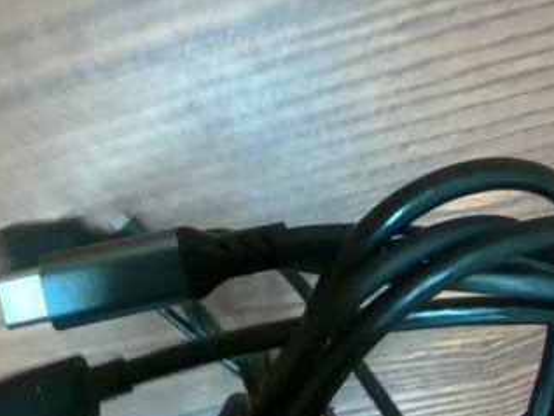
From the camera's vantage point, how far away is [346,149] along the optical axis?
0.27 m

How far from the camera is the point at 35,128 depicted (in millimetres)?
250

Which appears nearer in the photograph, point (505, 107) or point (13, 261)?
point (13, 261)

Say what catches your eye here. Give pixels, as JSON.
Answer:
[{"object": "cables", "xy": [483, 313]}]

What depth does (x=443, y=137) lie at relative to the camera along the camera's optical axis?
270 mm

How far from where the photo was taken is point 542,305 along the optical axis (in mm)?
99

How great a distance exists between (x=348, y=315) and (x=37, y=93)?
0.21 metres

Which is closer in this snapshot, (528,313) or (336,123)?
(528,313)

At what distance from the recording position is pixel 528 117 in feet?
0.90

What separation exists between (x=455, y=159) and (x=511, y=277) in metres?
0.18

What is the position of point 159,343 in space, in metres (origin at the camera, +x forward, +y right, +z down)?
(0.256, -0.053, 0.061)

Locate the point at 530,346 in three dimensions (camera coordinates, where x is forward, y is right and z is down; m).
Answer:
(0.276, 0.126, 0.069)

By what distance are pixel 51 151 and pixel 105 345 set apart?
89 mm

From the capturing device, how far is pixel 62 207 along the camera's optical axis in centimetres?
25.1

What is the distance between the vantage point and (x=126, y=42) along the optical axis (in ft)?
0.83

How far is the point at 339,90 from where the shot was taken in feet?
0.87

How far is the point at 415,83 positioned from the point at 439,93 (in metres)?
0.01
